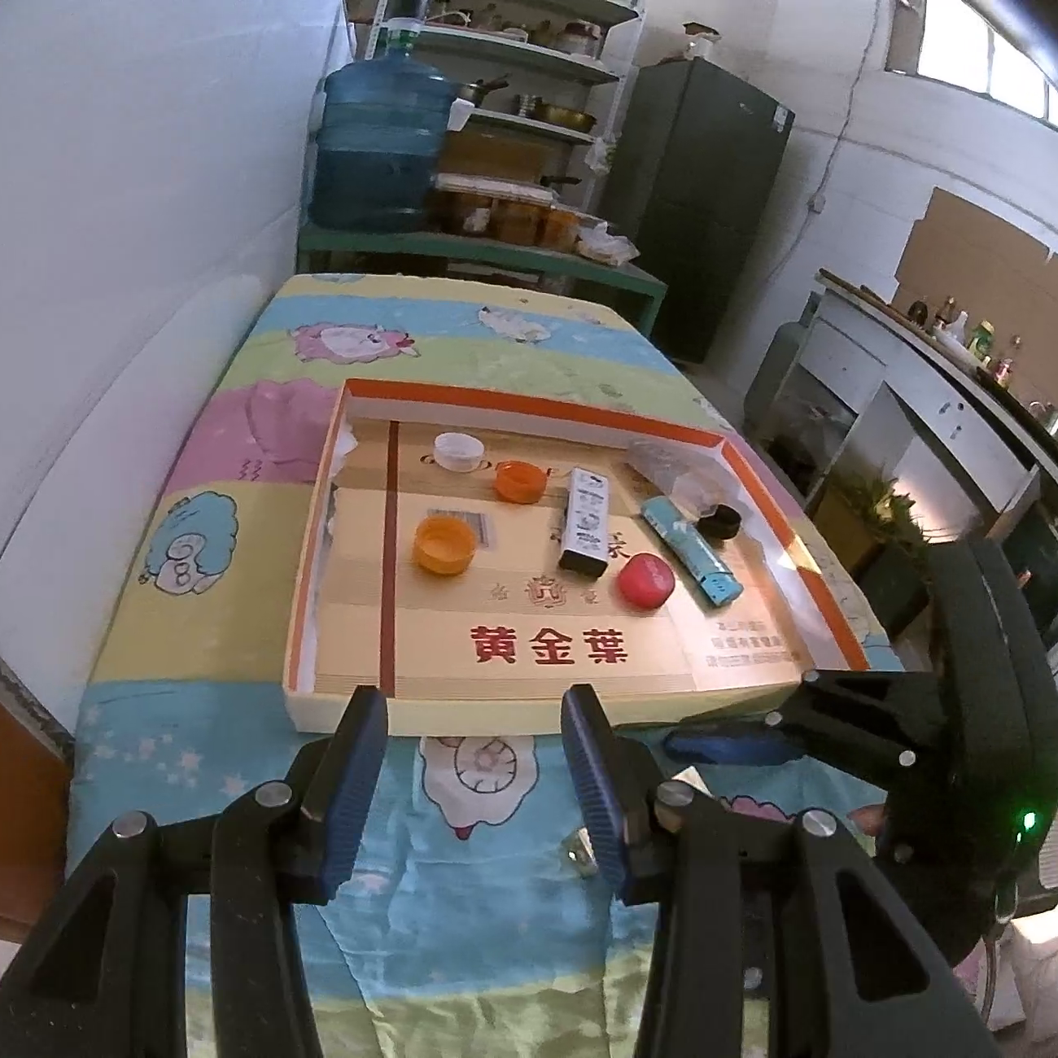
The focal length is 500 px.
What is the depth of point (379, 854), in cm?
15.3
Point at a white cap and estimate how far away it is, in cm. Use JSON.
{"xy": [459, 450], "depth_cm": 30.2}
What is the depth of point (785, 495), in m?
0.399
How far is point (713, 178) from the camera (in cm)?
141.3
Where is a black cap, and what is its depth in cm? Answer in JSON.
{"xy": [721, 523], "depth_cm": 30.4}
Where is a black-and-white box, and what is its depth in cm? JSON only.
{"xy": [587, 521], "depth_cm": 27.1}
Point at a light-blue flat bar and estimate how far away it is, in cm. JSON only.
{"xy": [690, 549], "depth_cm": 28.1}
